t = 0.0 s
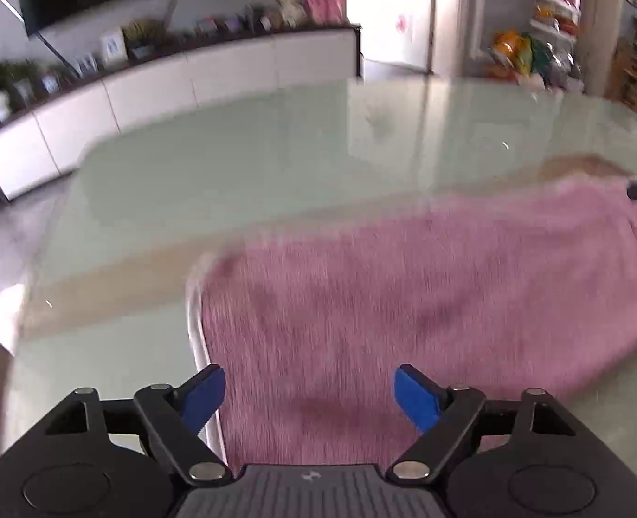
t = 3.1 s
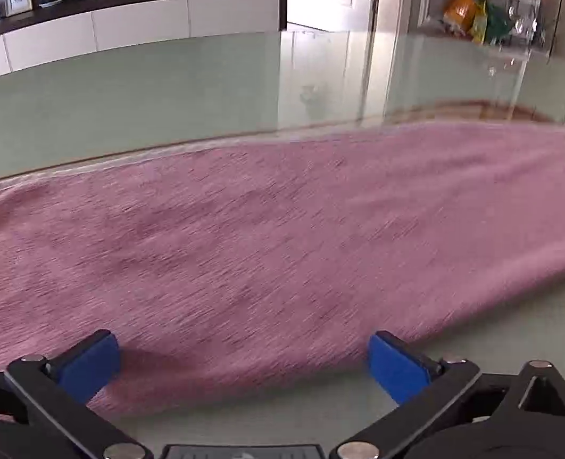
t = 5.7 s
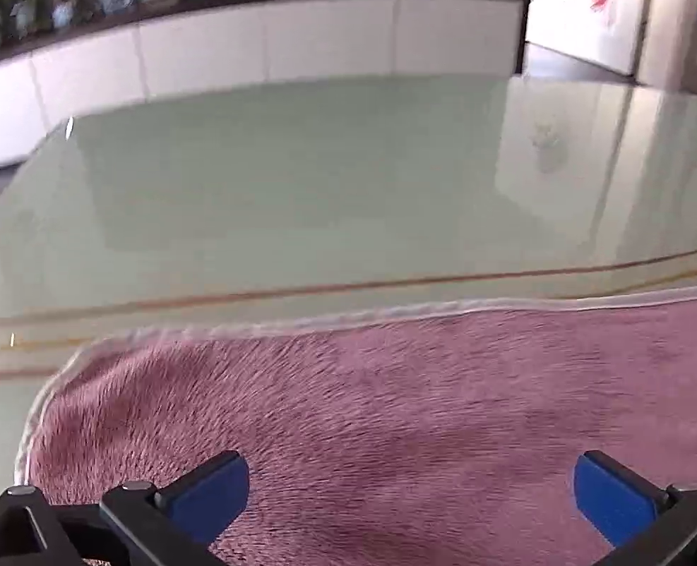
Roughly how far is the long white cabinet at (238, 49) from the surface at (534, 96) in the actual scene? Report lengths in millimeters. 1197 millimeters
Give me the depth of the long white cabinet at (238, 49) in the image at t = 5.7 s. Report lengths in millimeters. 1423 millimeters
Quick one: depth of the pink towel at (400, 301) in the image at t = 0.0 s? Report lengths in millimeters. 197 millimeters
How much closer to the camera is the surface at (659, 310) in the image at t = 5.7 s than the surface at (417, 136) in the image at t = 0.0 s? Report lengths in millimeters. 147 millimeters
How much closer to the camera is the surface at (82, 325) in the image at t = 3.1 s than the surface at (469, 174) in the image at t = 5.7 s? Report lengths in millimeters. 186 millimeters
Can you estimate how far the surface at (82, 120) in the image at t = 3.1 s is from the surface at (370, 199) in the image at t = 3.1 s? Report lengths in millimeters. 263 millimeters
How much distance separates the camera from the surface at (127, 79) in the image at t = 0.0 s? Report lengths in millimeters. 1182 millimeters
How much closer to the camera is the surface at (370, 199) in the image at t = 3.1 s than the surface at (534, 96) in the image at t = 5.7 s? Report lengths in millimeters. 232 millimeters
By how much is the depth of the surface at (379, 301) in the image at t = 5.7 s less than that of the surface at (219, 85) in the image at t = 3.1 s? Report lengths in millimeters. 139 millimeters
